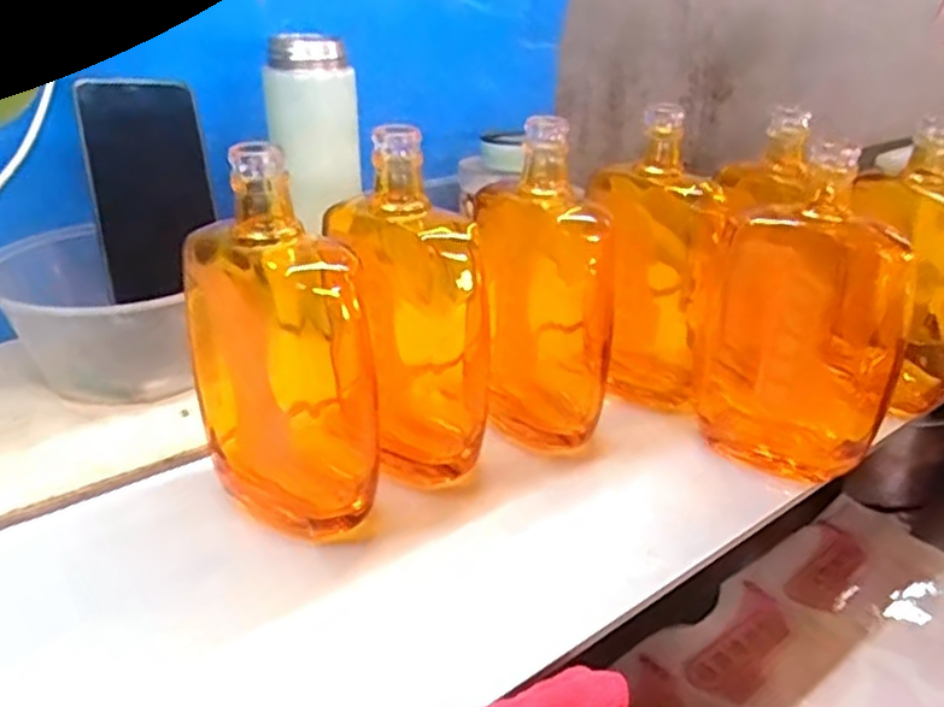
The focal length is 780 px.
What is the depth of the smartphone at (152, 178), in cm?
54.6
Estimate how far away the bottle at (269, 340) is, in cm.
39.6
